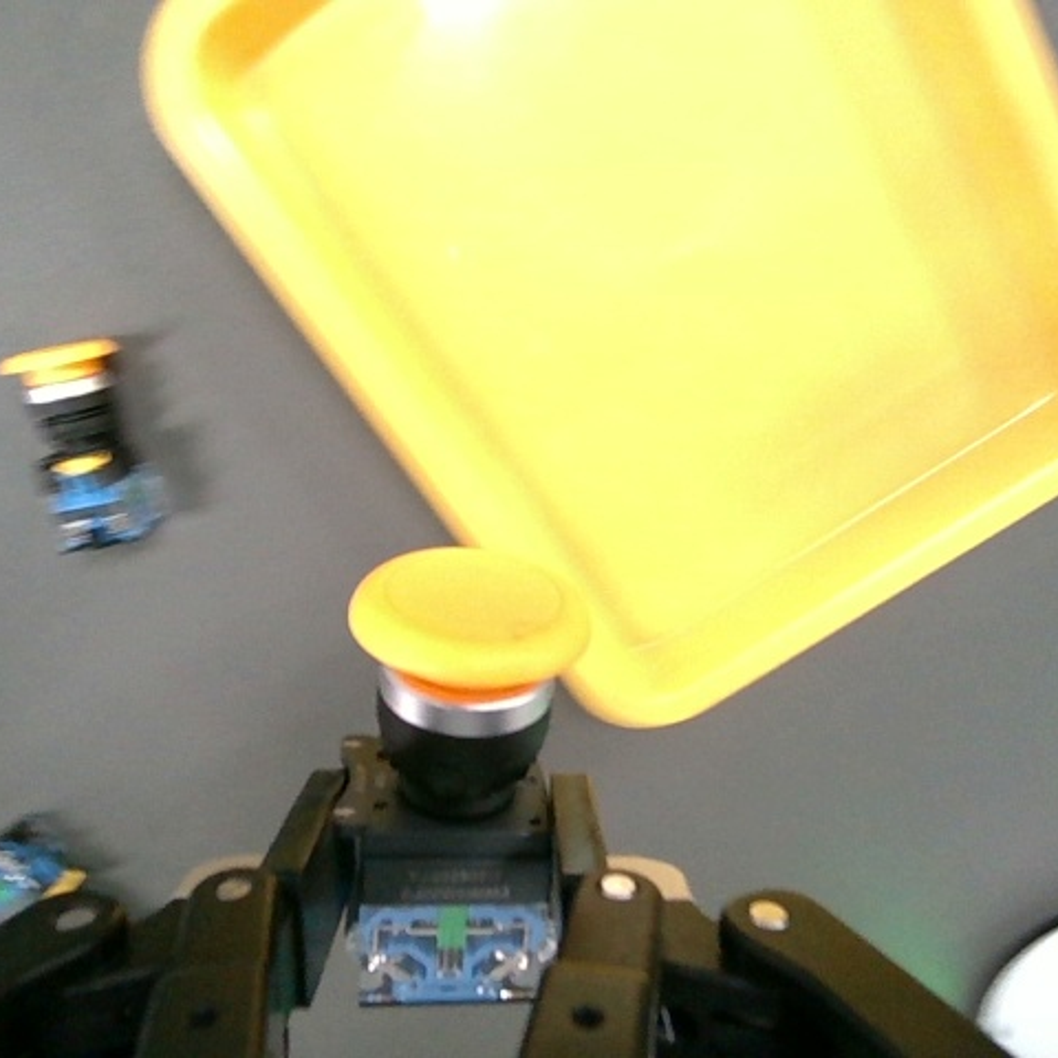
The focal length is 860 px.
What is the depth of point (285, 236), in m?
0.298
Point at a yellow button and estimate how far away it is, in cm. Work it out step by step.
Position in the image: (472, 618)
Opposite edges: (349, 618), (585, 618)
Apparent size = 585 − 349 = 236 px
Physical size ≈ 4.0 cm
Depth = focal length × physical size / apparent size = 860 × 4.0 / 236 = 14.6 cm
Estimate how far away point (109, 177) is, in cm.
31.8
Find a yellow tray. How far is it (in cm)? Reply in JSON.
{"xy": [728, 307], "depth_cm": 34.0}
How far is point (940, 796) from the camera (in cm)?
42.6
